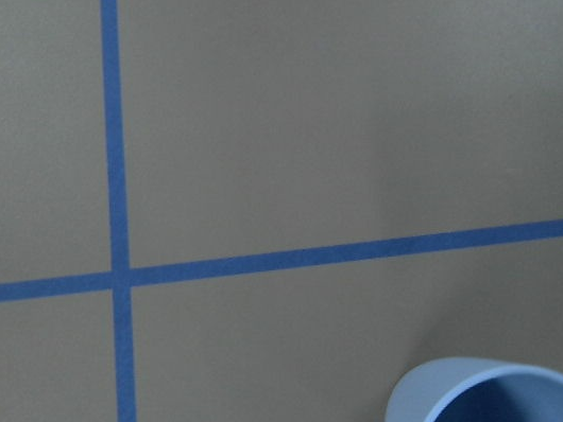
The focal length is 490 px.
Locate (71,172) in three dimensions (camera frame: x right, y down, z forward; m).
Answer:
(-0.121, -0.023, 0.292)

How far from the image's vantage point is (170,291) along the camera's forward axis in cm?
27.9

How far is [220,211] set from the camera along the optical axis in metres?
0.285

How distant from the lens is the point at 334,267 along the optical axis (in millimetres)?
278

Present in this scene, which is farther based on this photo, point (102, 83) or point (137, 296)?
point (102, 83)

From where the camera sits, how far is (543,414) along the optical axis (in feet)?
0.684

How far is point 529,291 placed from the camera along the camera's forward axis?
272mm

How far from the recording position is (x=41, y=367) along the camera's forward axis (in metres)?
0.275

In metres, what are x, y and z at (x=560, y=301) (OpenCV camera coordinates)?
(0.156, 0.051, 0.271)

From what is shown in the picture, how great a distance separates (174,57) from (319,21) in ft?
0.298

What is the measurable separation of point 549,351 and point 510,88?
154 millimetres

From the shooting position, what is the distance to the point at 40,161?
11.56 inches

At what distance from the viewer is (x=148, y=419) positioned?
26.9cm

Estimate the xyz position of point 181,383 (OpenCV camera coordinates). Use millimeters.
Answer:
(-54, 94, 272)

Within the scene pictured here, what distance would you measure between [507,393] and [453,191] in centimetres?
11.1

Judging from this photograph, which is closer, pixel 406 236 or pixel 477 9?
pixel 406 236

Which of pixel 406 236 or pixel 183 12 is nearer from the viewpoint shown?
pixel 406 236

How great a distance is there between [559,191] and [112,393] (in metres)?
0.276

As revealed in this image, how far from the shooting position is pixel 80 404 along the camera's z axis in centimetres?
27.2

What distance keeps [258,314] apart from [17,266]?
13.8cm

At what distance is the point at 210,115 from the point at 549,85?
0.671 ft
